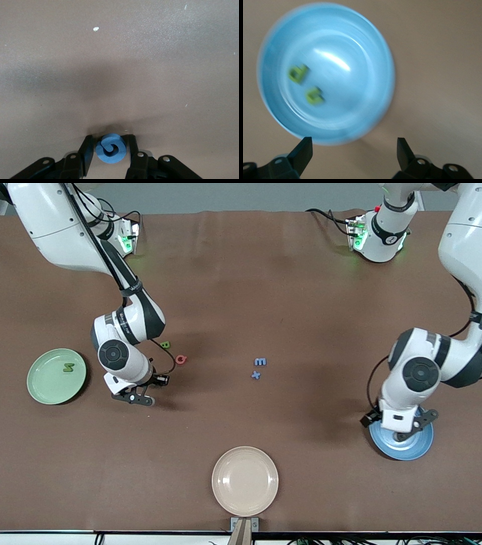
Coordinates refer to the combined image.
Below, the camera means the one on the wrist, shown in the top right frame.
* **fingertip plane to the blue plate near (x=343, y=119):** 2.3 inches
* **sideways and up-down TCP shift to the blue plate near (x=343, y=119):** left by 0.8 inches, up by 0.5 inches
